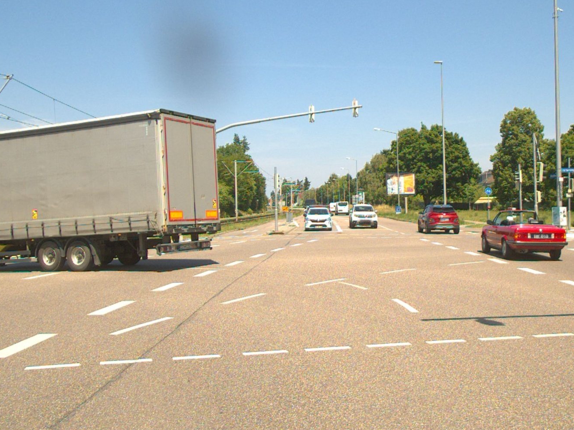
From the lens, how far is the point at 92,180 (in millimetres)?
18283

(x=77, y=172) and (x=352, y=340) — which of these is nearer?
(x=352, y=340)

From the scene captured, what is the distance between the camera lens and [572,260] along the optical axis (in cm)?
1891

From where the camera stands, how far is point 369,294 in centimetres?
1212

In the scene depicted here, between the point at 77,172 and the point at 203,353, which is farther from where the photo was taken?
the point at 77,172

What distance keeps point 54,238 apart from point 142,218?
3.03m

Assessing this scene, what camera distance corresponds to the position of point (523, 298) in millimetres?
11361

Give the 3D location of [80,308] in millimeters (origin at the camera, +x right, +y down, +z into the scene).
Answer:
(-3261, 1409, 11323)

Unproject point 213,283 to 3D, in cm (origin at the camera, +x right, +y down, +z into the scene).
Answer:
(-149, 133, 1438)

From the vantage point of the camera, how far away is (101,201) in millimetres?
18155

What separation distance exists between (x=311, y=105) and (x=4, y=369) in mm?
30615

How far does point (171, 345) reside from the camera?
25.7 ft

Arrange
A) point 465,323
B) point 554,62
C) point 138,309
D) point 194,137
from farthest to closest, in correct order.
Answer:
point 554,62 → point 194,137 → point 138,309 → point 465,323

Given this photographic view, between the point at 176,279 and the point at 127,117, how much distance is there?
14.9 ft

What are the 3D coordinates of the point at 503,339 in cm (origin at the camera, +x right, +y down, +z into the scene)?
(246, 135, 787)

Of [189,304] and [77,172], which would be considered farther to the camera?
[77,172]

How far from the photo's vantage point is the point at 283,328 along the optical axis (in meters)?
8.71

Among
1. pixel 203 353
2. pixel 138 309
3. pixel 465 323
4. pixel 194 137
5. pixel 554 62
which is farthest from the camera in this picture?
pixel 554 62

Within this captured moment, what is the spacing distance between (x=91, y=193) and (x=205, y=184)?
2.91 meters

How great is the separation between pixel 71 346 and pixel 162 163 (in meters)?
9.72

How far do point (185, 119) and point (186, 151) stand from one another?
76 cm

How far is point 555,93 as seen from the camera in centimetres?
3336

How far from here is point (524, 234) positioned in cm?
1873
